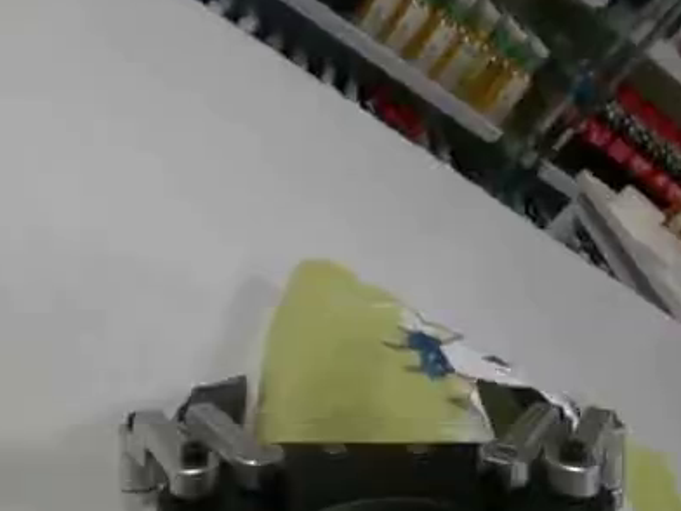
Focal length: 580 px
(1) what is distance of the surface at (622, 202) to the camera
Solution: Looking through the camera, the surface at (622, 202) is about 1.188 metres away.
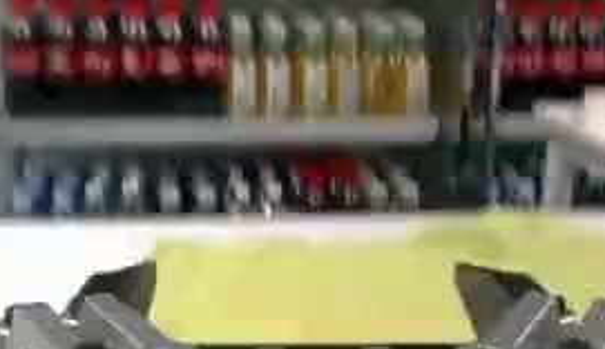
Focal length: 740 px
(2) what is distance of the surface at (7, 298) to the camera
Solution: Looking through the camera, the surface at (7, 298) is about 0.592 metres away.
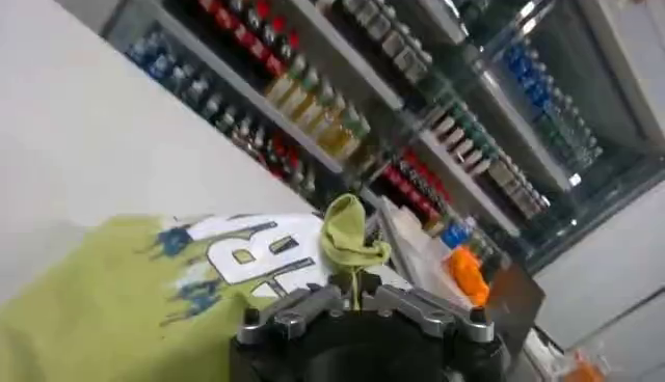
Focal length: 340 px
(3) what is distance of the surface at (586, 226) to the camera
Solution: Looking through the camera, the surface at (586, 226) is about 2.579 metres away.
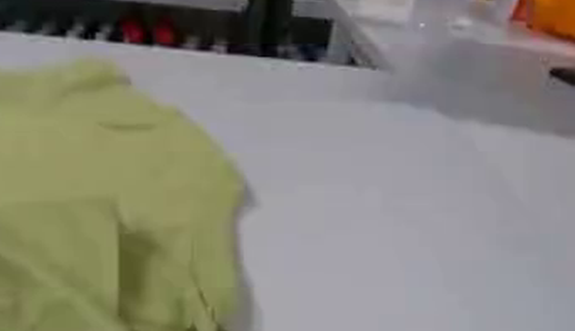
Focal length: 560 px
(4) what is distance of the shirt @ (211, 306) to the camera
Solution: Looking through the camera, the shirt @ (211, 306) is about 0.254 metres away.
